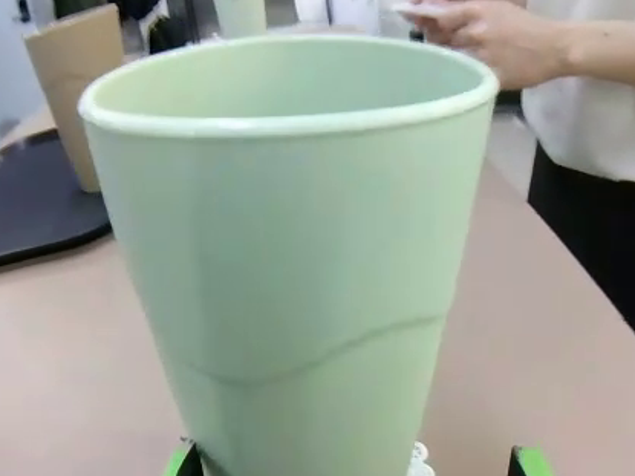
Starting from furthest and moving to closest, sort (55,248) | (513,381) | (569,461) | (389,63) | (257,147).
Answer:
1. (55,248)
2. (513,381)
3. (569,461)
4. (389,63)
5. (257,147)

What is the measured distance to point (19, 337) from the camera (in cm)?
31.6

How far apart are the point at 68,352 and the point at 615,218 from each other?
513 mm

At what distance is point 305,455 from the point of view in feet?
0.393

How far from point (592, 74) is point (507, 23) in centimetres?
8.2

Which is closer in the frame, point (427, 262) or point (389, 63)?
point (427, 262)

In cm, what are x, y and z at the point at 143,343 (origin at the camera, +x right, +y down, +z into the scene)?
(-9.8, 5.7, 29.4)

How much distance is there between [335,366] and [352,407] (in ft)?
0.048

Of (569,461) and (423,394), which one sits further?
(569,461)

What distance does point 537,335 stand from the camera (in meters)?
0.256

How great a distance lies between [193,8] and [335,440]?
433.6 cm

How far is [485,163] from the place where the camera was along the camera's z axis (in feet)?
1.399

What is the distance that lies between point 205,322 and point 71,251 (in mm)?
345

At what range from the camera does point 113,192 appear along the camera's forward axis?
0.094 meters

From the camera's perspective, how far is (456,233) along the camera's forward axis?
0.340 feet

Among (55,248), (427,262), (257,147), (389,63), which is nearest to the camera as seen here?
(257,147)

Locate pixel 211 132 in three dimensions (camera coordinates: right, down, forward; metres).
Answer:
(-0.015, -0.015, 0.075)

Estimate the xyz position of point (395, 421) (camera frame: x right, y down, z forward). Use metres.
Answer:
(0.018, 0.043, 0.124)

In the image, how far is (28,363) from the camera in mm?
293

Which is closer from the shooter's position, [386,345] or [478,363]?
[386,345]

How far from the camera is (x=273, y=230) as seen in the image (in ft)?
0.279

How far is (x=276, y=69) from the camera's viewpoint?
13.6 centimetres

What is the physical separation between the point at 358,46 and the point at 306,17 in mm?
4350
